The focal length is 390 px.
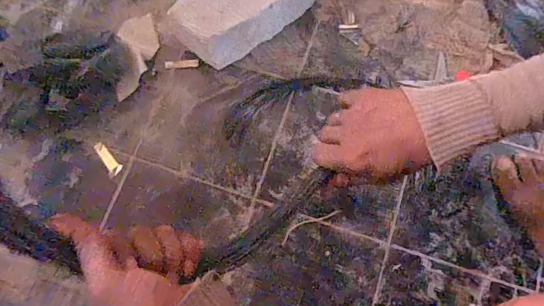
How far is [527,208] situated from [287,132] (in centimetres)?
35.4

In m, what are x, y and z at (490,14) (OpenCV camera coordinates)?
(0.346, -0.220, 0.614)

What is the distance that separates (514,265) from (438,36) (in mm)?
359

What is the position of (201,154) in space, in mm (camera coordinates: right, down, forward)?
(-108, 2, 593)

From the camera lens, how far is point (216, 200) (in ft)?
1.858

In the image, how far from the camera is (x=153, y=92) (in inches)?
24.41

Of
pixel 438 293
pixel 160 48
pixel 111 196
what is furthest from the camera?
pixel 160 48

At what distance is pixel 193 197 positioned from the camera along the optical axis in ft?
1.861

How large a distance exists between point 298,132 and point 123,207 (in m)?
0.282

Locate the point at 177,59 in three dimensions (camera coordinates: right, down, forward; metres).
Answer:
(-0.154, -0.152, 0.629)

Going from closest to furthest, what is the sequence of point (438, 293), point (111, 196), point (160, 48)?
point (438, 293)
point (111, 196)
point (160, 48)

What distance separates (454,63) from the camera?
61.2 cm

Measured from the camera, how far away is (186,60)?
0.628m

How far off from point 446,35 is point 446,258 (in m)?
0.348

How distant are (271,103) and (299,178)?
129 mm

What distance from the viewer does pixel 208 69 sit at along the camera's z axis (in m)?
0.625

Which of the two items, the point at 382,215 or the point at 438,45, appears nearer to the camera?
the point at 382,215

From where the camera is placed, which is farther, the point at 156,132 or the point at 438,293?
the point at 156,132

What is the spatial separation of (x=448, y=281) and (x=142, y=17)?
623 millimetres

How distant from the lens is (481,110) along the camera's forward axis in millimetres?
335

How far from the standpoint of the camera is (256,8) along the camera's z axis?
58.2cm

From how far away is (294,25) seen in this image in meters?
0.639

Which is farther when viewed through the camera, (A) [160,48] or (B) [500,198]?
(A) [160,48]
